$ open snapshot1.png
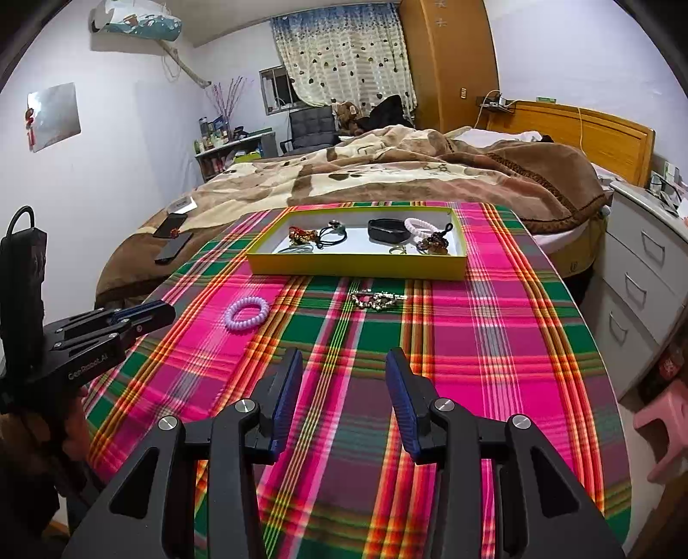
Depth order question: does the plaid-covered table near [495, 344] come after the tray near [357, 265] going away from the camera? No.
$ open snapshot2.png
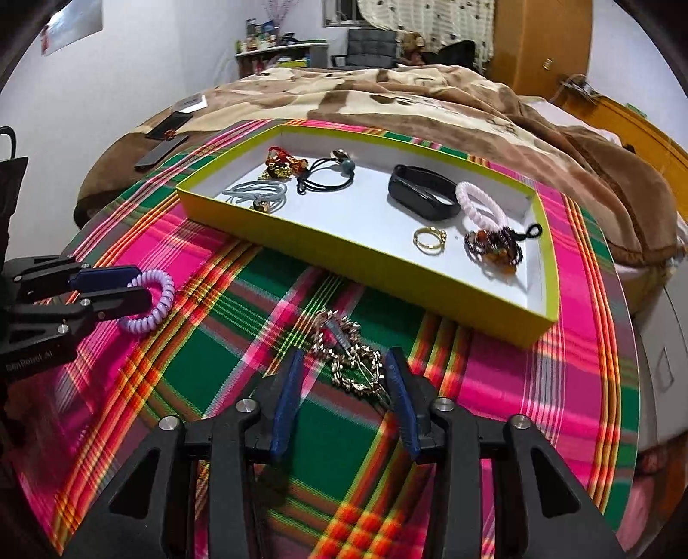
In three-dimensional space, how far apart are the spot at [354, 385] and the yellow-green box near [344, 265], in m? Around 0.066 meters.
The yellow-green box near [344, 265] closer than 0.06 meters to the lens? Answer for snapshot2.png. No.
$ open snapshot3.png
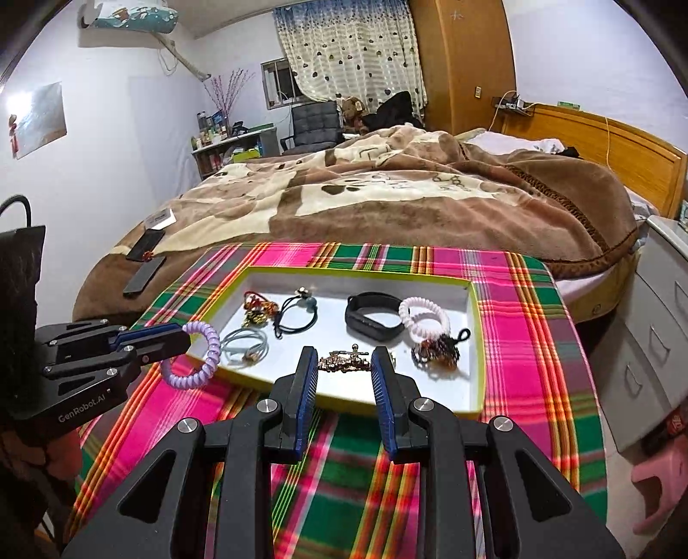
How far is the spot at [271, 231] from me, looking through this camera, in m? Around 0.636 meters.
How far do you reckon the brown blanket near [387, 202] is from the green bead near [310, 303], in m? Around 0.462 meters.
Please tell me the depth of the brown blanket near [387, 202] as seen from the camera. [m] Around 0.660 meters.
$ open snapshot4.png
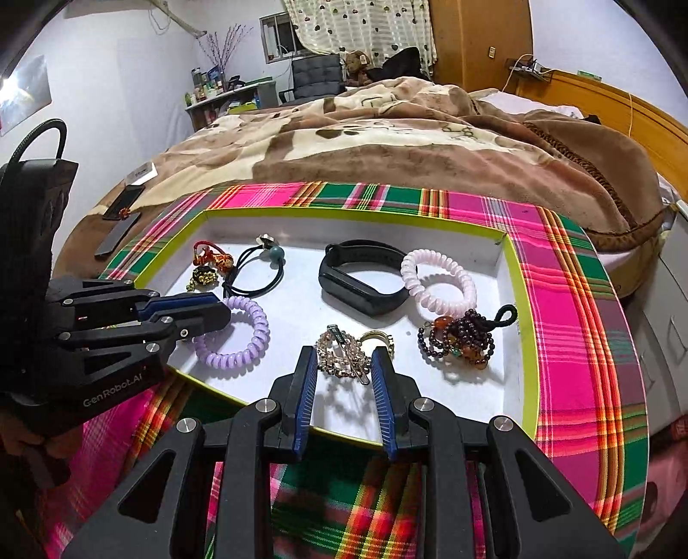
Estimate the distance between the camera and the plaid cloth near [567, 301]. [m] Around 0.152 meters.
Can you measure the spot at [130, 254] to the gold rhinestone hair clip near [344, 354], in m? Around 0.328 meters.
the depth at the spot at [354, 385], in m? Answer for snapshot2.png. Around 0.118 meters.
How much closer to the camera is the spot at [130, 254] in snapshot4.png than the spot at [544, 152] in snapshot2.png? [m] 0.249 meters.
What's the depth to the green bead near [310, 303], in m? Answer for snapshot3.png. Around 0.298 meters.
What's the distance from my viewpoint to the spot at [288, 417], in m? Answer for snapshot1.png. Around 0.084 meters.
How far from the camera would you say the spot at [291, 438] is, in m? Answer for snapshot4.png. Around 0.067 meters.
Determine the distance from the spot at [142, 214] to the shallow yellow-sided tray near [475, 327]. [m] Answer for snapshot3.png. Around 2.109 meters.
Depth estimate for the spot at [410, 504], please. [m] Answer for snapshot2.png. Around 0.083 meters.
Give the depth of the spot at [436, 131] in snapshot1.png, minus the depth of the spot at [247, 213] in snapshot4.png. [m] 1.009 meters.
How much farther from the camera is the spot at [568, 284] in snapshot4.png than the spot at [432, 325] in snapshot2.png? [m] 0.023 meters.
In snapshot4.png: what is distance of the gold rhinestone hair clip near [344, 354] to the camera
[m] Around 0.131 meters.
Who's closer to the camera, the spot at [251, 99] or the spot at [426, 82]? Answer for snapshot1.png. The spot at [426, 82].
